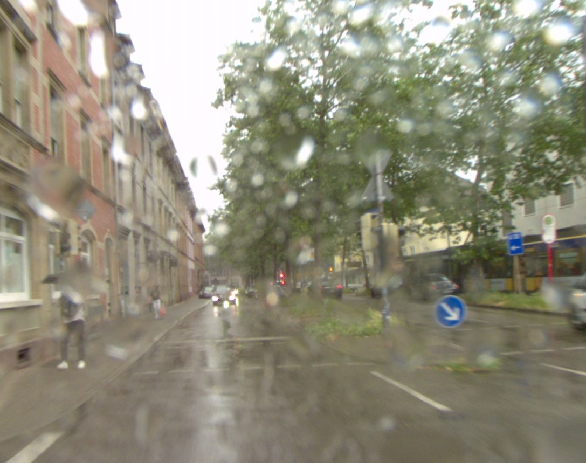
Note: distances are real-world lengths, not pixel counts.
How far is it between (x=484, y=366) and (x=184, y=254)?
40.9 meters

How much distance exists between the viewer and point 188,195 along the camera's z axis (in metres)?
51.8

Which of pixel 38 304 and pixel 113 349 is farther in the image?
pixel 113 349

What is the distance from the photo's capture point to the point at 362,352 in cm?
1186

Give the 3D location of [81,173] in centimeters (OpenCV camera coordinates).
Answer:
(-640, -174, 1405)

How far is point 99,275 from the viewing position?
604 inches

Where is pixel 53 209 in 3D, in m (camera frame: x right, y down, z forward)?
(-6.02, -0.56, 11.47)

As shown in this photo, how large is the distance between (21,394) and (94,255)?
8.82m

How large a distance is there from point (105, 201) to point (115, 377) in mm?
9126

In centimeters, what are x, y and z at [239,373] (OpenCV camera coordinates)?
(-115, 280, 938)

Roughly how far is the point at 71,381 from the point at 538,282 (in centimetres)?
2363

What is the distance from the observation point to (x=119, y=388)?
8.09 m

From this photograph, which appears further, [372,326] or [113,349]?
[372,326]

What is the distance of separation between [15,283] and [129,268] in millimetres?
10765

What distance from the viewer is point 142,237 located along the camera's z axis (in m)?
23.7

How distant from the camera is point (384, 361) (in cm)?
1058

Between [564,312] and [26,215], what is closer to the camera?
[26,215]

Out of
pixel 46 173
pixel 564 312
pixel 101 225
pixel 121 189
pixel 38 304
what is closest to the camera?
pixel 38 304

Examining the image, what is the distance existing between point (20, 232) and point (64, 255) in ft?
3.64

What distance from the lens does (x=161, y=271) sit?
3030 centimetres

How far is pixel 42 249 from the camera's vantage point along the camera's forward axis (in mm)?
10269

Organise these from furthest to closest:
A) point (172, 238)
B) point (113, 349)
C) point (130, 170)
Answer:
point (172, 238), point (130, 170), point (113, 349)

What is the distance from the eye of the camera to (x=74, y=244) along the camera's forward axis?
1108cm
